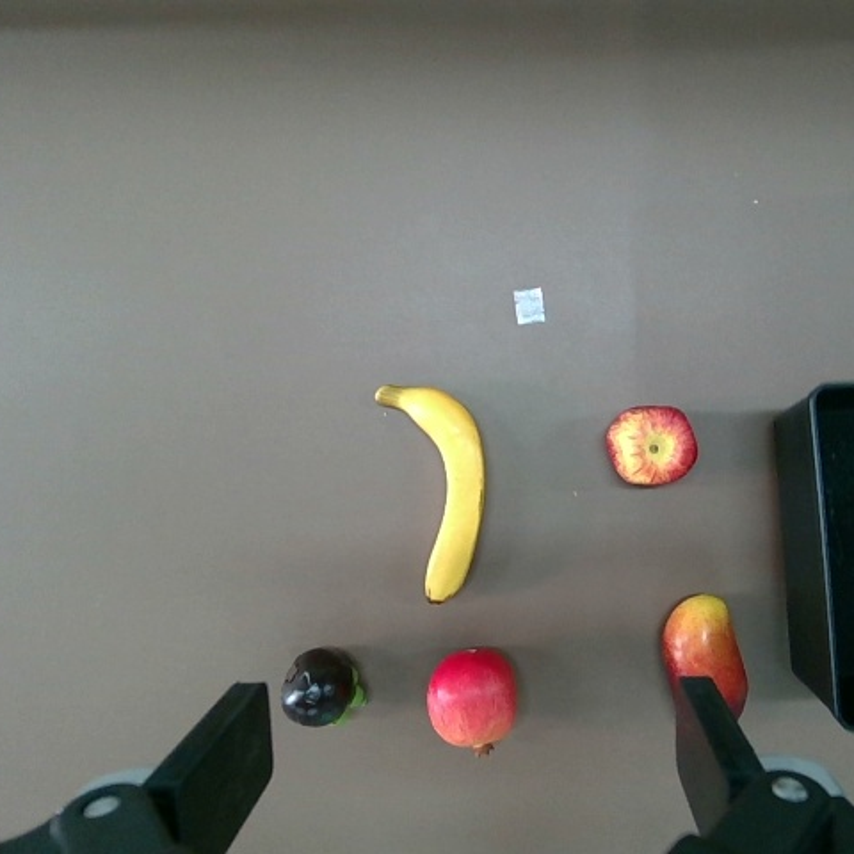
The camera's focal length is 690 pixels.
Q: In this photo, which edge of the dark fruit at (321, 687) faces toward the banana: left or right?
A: right
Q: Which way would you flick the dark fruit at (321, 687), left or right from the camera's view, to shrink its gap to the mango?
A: right
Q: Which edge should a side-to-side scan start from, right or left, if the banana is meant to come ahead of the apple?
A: left
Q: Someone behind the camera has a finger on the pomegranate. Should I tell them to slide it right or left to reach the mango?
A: right
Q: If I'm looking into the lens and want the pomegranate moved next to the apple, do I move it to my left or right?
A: left
